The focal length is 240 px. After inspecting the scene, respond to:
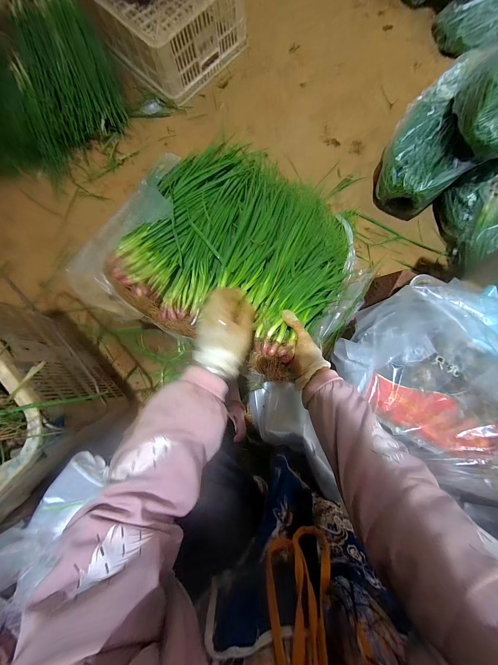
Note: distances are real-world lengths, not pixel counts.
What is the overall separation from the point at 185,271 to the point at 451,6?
1329 millimetres

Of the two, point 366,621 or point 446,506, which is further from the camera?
point 446,506

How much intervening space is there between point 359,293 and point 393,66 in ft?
2.888

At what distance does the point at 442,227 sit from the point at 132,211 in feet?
3.010

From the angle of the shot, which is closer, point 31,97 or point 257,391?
point 257,391

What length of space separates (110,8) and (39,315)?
3.249ft

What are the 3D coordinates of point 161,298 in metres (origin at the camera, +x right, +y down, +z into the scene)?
(-0.199, -0.078, 0.537)

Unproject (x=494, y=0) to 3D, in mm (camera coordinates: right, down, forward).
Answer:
(806, -1087, 776)

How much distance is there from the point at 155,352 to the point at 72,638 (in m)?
0.669

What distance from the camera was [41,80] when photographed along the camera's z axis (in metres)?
0.798

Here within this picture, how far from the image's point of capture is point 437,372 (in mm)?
493

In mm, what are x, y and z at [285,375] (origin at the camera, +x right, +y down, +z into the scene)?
(62, 74, 406)

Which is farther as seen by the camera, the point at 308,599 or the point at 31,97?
the point at 31,97

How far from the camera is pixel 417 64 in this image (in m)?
0.866

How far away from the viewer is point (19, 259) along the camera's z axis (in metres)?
0.890

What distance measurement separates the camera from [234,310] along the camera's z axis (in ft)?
1.103

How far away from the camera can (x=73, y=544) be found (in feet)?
0.675

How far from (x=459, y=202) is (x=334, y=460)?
843mm

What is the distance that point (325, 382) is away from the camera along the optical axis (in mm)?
374

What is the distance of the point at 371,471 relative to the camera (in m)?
0.267

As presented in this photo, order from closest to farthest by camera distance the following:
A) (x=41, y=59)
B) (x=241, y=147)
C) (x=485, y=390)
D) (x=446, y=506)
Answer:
(x=446, y=506) < (x=485, y=390) < (x=241, y=147) < (x=41, y=59)

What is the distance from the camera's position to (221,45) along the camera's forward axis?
848 millimetres

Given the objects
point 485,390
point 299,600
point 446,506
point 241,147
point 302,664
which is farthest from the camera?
point 241,147
